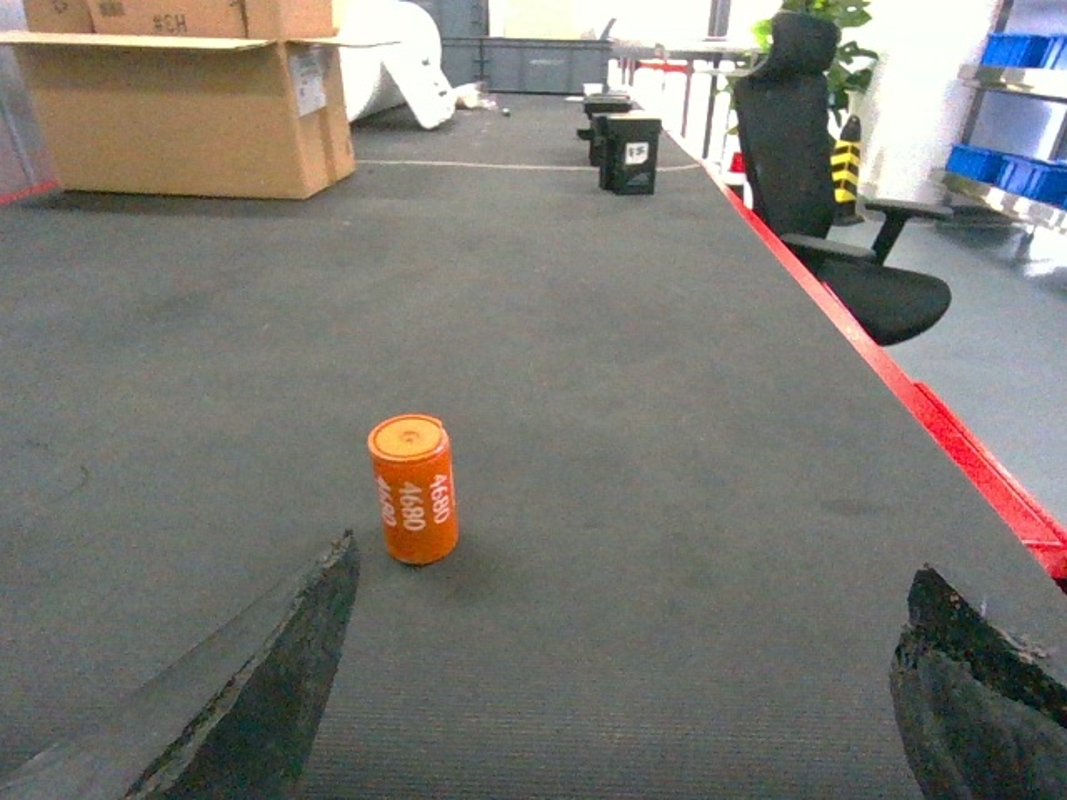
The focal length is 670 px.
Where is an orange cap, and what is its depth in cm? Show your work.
Position in the image: (414, 490)
Endpoints: (403, 416), (430, 562)
Size in the image = √((430 - 403)² + (562 - 416)²) = 148 px
True size ≈ 8.9 cm
Distance from the camera = focal length · true size / size in the image = 670 · 8.9 / 148 = 40.3 cm
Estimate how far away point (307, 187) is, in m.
1.167
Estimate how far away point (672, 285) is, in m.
0.849
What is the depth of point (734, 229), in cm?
107.1
